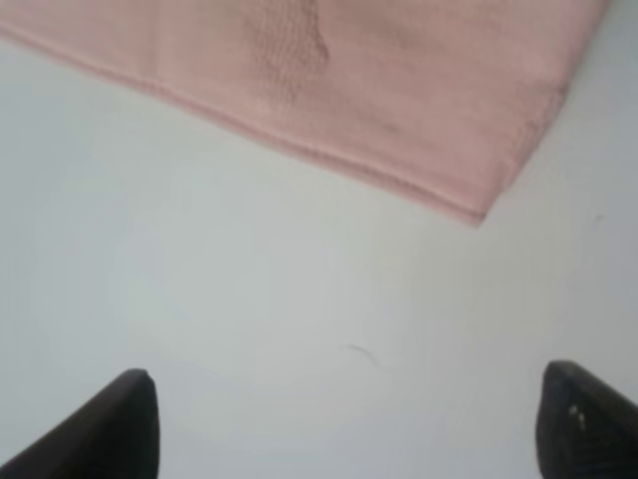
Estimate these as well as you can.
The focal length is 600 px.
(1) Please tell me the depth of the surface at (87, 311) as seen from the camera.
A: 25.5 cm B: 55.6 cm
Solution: A
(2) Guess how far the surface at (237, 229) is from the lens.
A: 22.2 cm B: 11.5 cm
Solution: A
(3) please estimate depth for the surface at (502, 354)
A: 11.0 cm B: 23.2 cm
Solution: B
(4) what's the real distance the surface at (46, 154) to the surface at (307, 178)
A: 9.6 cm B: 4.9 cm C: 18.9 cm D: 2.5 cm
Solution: A
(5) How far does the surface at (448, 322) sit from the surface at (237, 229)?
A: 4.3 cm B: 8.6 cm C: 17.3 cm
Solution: B
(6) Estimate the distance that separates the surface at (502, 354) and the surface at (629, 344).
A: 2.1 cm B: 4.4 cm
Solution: B
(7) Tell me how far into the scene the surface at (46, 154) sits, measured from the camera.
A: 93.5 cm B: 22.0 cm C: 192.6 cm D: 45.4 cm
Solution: B
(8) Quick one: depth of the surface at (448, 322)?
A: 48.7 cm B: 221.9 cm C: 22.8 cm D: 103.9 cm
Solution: C
